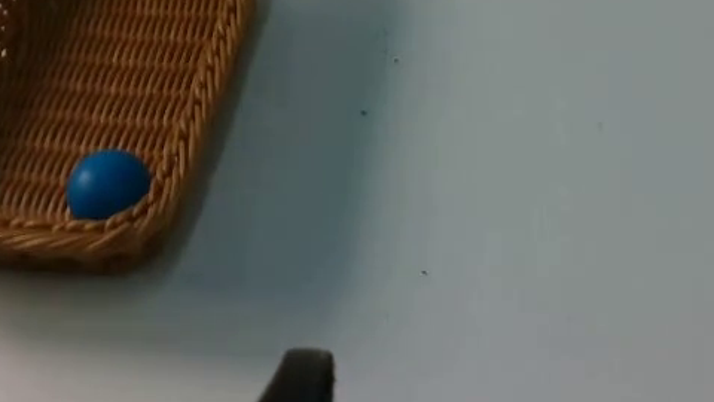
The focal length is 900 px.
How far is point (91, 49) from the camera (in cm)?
57.2
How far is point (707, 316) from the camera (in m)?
0.431
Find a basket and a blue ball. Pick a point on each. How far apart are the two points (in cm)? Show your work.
Basket: at (75, 30), depth ≈ 58.4 cm
Blue ball: at (107, 183), depth ≈ 44.8 cm
Gap across the image ≈ 11.4 cm
Depth gap = 58.4 − 44.8 = 13.6 cm
Total distance = √(gap across the image² + depth gap²) = √(11.4² + 13.6²) = 17.7 cm
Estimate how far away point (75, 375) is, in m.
0.433
